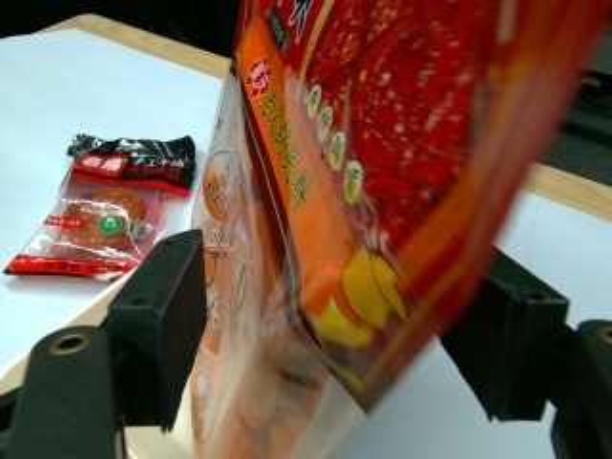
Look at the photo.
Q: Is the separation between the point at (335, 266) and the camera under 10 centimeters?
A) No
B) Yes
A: B) Yes
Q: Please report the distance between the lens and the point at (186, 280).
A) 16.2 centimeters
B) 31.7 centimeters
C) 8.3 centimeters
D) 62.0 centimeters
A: C) 8.3 centimeters
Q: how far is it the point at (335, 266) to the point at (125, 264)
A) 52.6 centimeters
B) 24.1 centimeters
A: B) 24.1 centimeters
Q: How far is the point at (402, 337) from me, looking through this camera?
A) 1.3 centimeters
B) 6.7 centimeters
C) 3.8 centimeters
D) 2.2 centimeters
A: B) 6.7 centimeters
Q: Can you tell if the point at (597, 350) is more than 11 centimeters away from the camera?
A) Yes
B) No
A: B) No
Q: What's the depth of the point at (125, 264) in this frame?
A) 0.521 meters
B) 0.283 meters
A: B) 0.283 meters
